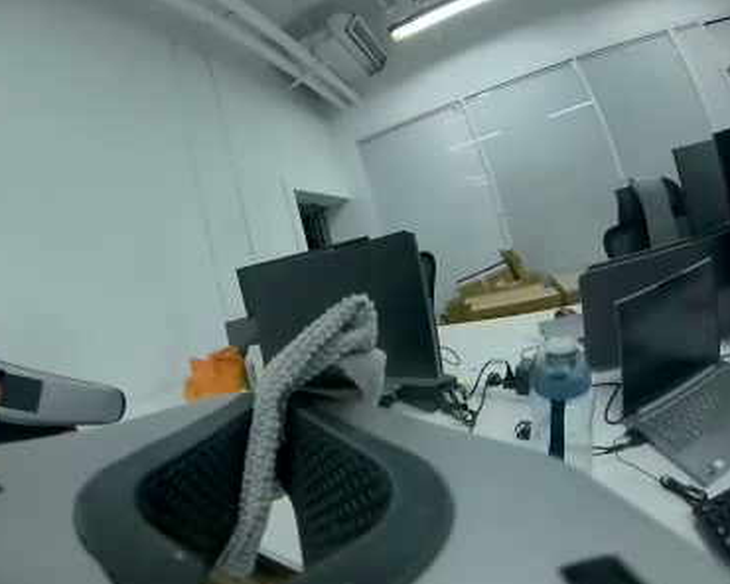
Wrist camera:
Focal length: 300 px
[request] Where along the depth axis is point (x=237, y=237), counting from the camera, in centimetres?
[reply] Approx. 161.5 centimetres
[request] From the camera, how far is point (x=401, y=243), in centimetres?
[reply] Approx. 63.3 centimetres
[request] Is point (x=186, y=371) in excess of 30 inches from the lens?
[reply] Yep
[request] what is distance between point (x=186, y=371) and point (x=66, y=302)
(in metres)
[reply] Approx. 0.620 metres
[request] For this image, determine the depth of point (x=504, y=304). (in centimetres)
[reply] Approx. 232.8 centimetres
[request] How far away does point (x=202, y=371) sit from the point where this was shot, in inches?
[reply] Approx. 36.8 inches
